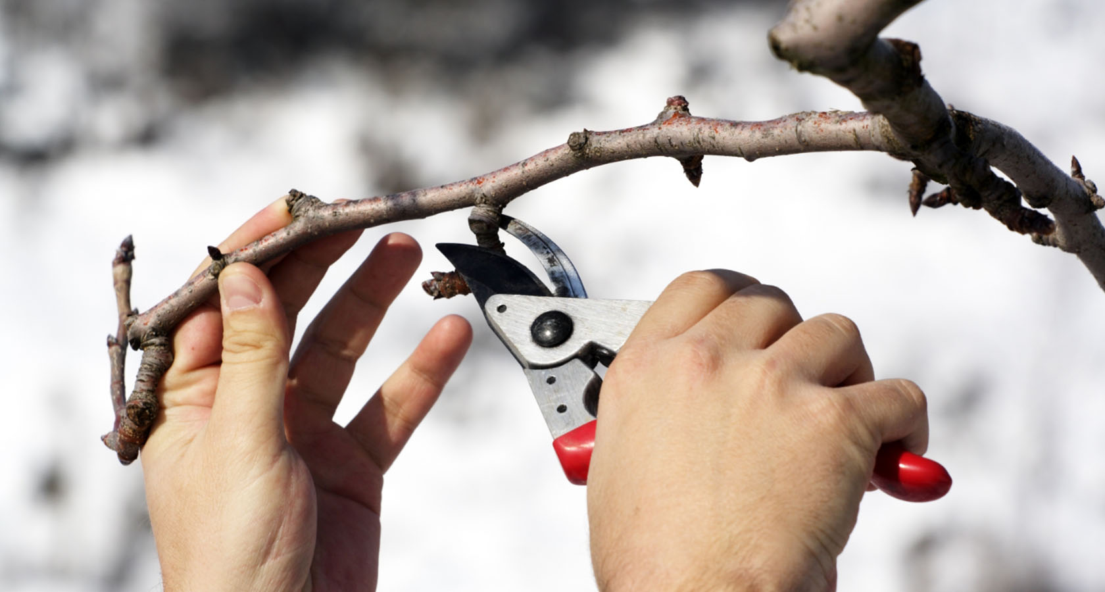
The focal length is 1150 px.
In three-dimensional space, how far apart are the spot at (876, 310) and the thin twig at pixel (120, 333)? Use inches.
roughly 12.7 inches

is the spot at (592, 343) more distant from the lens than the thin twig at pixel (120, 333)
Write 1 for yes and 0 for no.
0

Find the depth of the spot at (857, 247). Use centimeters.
roughly 53.8 centimeters

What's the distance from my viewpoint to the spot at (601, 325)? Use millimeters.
roughly 343 millimeters

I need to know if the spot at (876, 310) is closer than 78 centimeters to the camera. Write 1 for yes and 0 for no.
1

